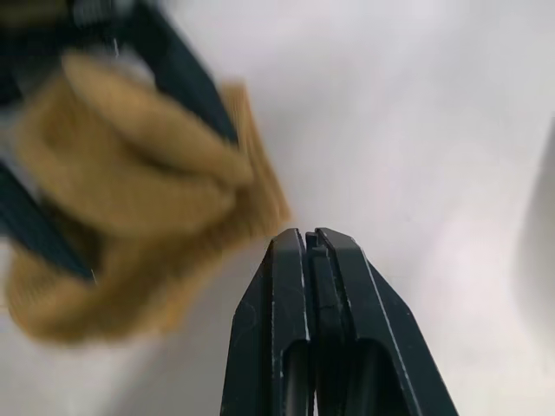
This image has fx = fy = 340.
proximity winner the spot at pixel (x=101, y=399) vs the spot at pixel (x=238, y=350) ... The spot at pixel (x=238, y=350)
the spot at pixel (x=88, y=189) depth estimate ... 9.5 cm
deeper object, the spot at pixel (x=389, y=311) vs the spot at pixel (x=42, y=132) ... The spot at pixel (x=42, y=132)
